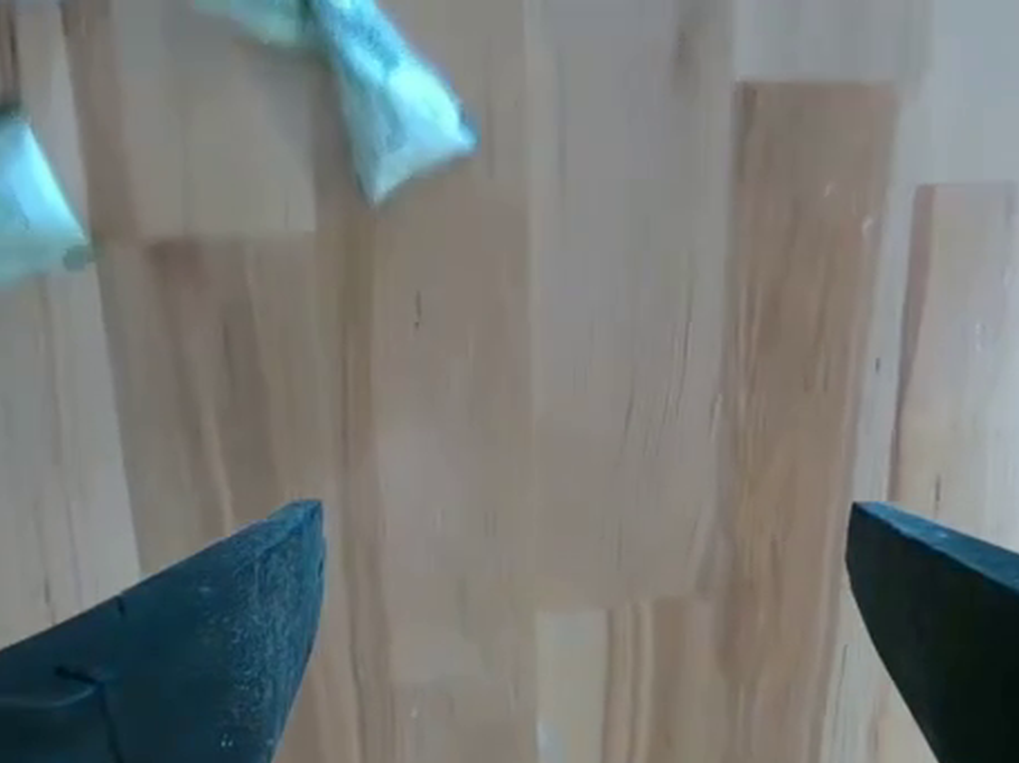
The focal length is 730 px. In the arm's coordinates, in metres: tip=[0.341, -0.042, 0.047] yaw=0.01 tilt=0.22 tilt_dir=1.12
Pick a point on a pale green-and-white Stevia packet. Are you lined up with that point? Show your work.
Pale green-and-white Stevia packet: at (410, 130)
Spot straight below the gripper: (548, 446)
Gap right in the picture ≈ -0.028 m
Gap up in the picture ≈ 0.065 m
Picture right, in the arm's axes = (cos(yaw), sin(yaw)) = (cos(0.01), sin(0.01)) = (1.000, 0.010)
Picture up, in the arm's axes = (-sin(yaw), cos(yaw)) = (-0.010, 1.000)
Move = gap right * picture right + gap up * picture up = -0.028 * (1.000, 0.010) + 0.065 * (-0.010, 1.000) = (-0.029, 0.065) m
Target = tip + move = (0.341, -0.042) + (-0.029, 0.065) = (0.312, 0.023) m
Distance to move = sqrt((-0.029)^2 + 0.065^2) = 0.071 m
Lined up (within 0.02 m)? 0.071 >= 0.02, so no
